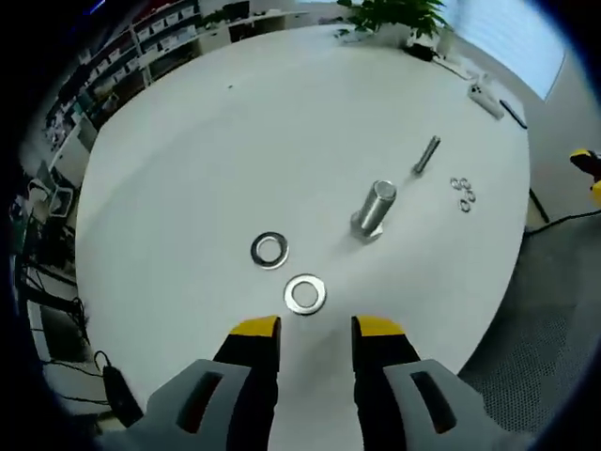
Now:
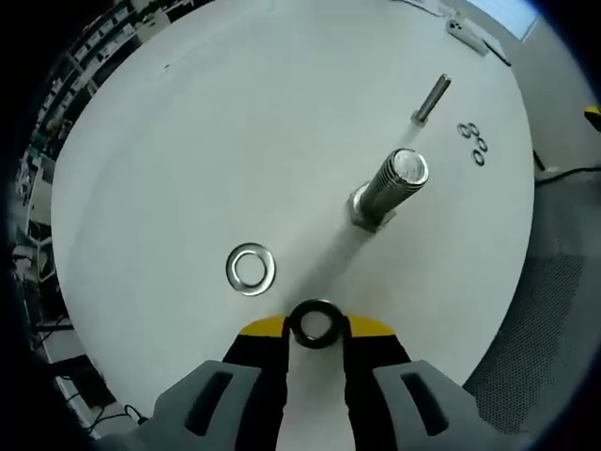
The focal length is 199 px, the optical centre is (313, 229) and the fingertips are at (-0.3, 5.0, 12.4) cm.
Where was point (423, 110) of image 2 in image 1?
[420, 164]
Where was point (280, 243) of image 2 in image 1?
[295, 237]
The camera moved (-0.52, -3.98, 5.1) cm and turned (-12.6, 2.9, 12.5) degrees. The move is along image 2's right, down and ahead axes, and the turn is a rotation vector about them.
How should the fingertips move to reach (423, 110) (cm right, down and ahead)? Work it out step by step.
Match in image 1: (420, 164)
Lens distortion: too large to triangulate
Estimated depth ≈ 13.4 cm
Right of the camera ≈ 9.8 cm
Down from the camera ≈ -10.7 cm
Offset = (right, down, depth) - fingertips = (9.8, -10.7, 13.4) - (-0.3, 5.0, 12.4) = (10.1, -15.7, 1.0) cm
Would closing now pinch that exact spot? no
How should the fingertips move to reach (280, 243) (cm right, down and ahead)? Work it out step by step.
Match in image 1: (295, 237)
Lens distortion: small
Without the rotation = (295, 237) rotated by (12.6, -2.9, -12.5) degrees = (282, 198)
Parallax in y = 198 - 243 = -45 px
Pixels from centre = 198 - 229 = -31 px
Depth = (focal length × move down - pixels from centre × move ahead) / parallax = (199 × (-3.98) - (-31) × 5.1) / (-45) = (-792.02 - (-158.1)) / (-45) = -633.92 / (-45) = 14.1 cm
Right of the camera = (x - centre x) × depth / focal length = (280 - 313) × 14.1 / 199 = -2.3 cm
Down from the camera = (y - centre y) × depth / focal length = (243 - 229) × 14.1 / 199 = 1.0 cm
Offset = (right, down, depth) - fingertips = (-2.3, 1.0, 14.1) - (-0.3, 5.0, 12.4) = (-2.0, -4.0, 1.7) cm
Would closing now pinch that exact spot? no
